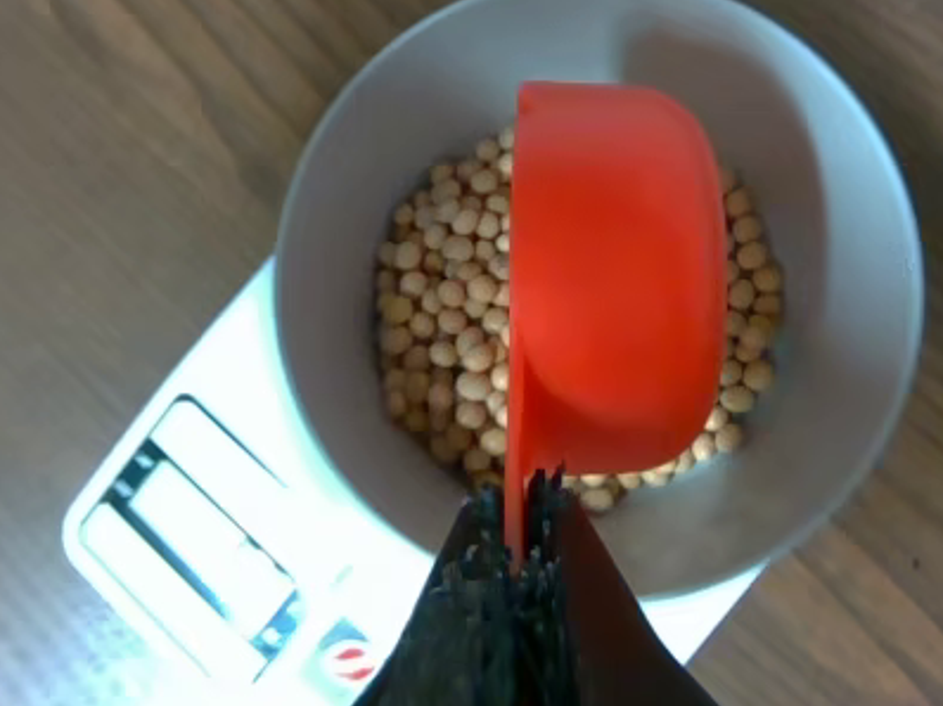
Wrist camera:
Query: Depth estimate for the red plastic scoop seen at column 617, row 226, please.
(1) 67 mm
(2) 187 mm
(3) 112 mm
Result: 3
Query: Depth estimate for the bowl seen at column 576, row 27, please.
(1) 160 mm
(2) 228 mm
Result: 1
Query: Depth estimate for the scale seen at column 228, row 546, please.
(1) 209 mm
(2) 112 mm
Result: 1
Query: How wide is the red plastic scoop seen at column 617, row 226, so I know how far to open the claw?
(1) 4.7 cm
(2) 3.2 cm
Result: 2
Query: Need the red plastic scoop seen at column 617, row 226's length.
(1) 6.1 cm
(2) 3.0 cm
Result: 1
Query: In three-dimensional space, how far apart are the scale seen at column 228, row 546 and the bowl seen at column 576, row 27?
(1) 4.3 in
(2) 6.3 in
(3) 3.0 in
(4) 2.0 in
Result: 2
